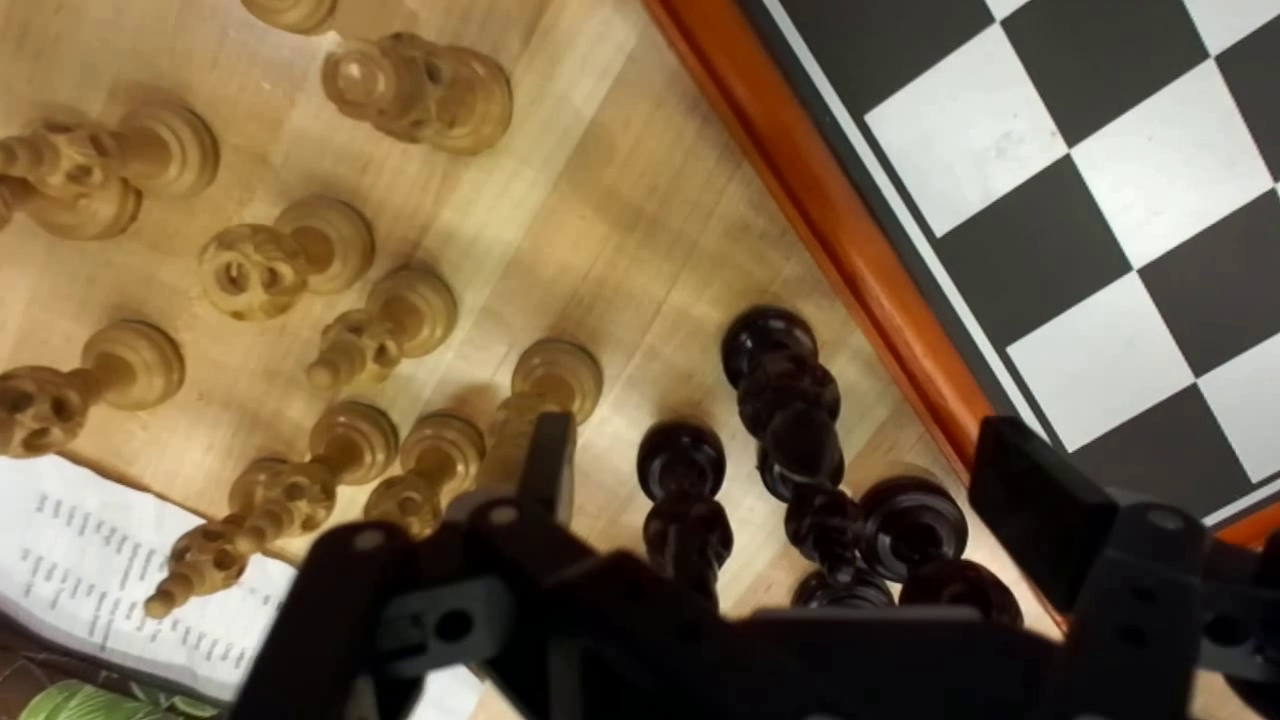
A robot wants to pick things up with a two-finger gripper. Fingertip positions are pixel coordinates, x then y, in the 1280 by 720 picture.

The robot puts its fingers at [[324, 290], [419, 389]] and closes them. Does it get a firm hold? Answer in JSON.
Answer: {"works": true}

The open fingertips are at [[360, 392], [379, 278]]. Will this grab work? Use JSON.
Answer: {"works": true}

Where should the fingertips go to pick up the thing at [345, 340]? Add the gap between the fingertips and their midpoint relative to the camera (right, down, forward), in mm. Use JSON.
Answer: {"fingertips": [[303, 243], [447, 425]], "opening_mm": 63, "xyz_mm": [-73, -6, 205]}

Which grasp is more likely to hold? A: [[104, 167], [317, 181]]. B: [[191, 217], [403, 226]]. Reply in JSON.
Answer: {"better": "B", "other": "slips"}

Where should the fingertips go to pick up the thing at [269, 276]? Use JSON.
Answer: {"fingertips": [[256, 335], [345, 177]]}

